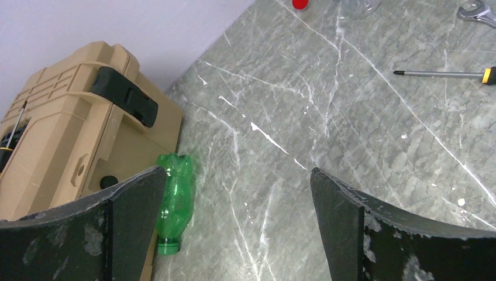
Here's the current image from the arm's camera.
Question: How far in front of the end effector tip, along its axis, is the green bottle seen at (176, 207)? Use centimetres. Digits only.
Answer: 9.1

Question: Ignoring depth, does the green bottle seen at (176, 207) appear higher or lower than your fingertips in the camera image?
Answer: Lower

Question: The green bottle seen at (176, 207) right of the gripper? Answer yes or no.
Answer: No

